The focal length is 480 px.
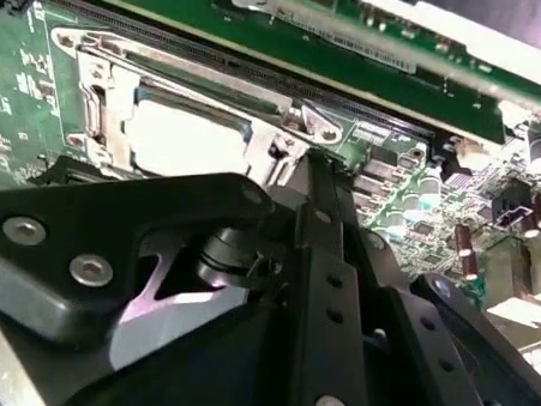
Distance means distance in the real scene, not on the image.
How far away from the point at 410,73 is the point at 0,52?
0.144 m

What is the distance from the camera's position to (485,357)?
9.9 centimetres

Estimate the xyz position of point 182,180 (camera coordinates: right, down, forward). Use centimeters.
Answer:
(-1.9, -0.5, 10.4)

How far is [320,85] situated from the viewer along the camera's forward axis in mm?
148

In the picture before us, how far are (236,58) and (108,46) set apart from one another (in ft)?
0.146

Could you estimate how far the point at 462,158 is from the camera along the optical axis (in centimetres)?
14.1

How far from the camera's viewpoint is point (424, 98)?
114 millimetres

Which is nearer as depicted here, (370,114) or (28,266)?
(28,266)

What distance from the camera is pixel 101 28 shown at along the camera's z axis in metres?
0.152

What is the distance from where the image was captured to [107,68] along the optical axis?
0.159 meters

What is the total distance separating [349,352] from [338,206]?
2.54 inches

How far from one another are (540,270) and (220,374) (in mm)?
160

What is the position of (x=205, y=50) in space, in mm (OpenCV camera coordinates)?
(-20, -46, 145)

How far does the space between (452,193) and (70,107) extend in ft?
0.504

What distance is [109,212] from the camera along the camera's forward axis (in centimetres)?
8.5

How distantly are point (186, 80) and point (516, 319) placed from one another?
6.38 inches

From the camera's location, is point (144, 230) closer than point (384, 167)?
Yes

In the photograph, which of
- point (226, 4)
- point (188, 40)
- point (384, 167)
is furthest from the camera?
point (384, 167)

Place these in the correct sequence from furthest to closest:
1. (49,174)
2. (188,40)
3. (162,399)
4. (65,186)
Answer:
(49,174) > (188,40) > (65,186) > (162,399)

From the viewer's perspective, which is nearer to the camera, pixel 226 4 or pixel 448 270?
pixel 226 4

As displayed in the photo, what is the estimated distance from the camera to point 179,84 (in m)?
0.160

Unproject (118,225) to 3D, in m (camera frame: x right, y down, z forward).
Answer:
(-0.026, 0.004, 0.083)

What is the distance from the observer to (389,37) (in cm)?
5.4
